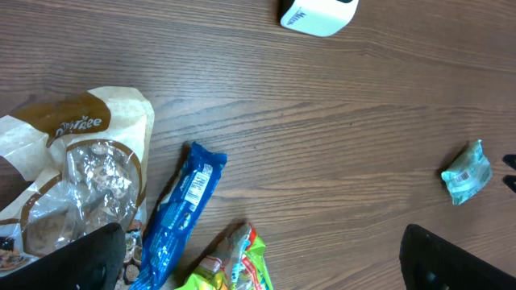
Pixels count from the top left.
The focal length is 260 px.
the blue packet @ (181, 205) side-to-side offset relative to the gripper: left: 3.4 inches
forward reach from the fingertips to the blue packet @ (181, 205): 6.4 inches
